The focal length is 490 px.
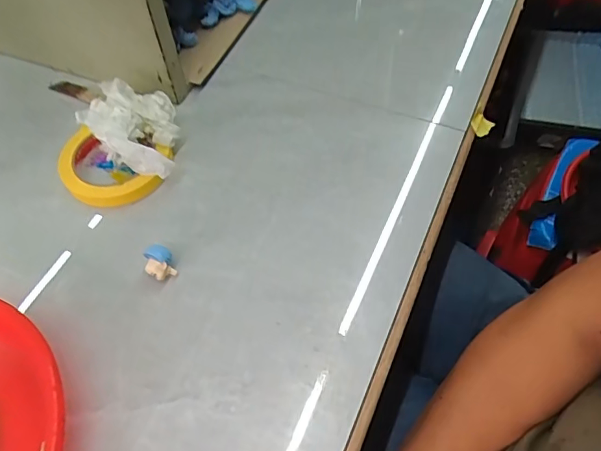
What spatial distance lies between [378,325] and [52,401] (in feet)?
0.78

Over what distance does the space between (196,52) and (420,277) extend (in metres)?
0.35

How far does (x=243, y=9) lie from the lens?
0.58 metres

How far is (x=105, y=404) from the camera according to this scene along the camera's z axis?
35.8 cm

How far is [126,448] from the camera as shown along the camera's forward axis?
1.117 feet

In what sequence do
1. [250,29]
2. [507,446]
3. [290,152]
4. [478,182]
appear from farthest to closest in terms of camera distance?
1. [478,182]
2. [250,29]
3. [290,152]
4. [507,446]

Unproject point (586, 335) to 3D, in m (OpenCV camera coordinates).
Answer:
(0.213, 0.081, 0.364)

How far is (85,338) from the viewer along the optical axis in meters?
0.39

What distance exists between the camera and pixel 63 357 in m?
0.38

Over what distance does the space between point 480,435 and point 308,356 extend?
153mm

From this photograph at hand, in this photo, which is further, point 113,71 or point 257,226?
point 113,71

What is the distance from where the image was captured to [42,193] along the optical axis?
1.527ft

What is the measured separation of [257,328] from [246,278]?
45mm

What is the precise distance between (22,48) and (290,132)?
32.9 centimetres

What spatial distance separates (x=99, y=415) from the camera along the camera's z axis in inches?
13.92

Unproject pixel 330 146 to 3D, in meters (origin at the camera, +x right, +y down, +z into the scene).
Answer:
(0.029, -0.077, 0.477)

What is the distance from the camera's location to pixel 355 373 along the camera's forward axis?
1.210 feet

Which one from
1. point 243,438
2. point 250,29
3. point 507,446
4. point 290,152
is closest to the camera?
point 243,438

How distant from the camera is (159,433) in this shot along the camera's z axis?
0.34 m

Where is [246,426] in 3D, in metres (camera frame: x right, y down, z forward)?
(-0.038, 0.143, 0.347)

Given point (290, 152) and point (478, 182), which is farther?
point (478, 182)

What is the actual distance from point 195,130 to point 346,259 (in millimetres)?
210

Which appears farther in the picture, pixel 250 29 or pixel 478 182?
pixel 478 182
